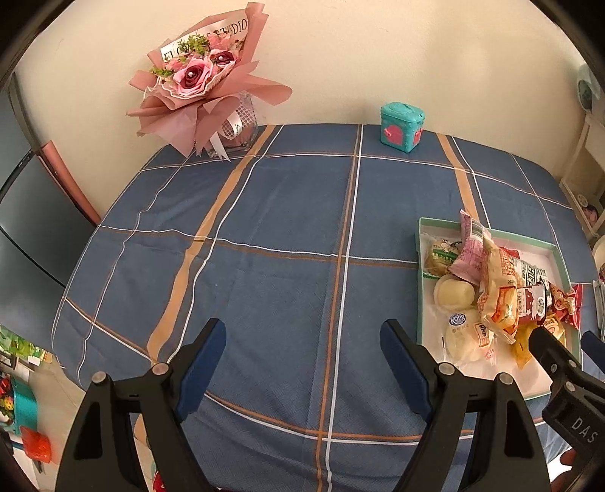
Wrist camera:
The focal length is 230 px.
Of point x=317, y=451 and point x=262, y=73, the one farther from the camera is point x=262, y=73.
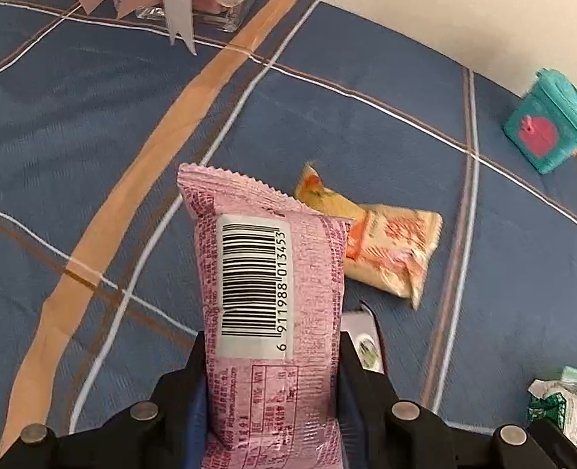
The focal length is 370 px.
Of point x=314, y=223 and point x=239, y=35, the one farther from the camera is point x=239, y=35.
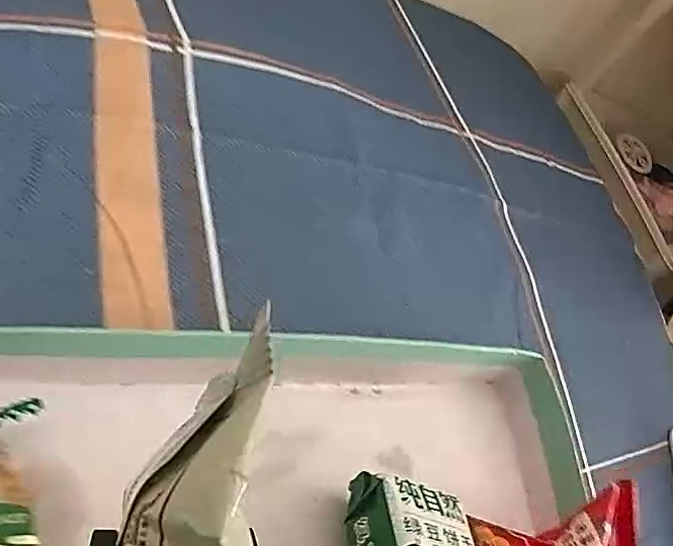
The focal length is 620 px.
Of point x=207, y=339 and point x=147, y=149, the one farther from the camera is point x=147, y=149.
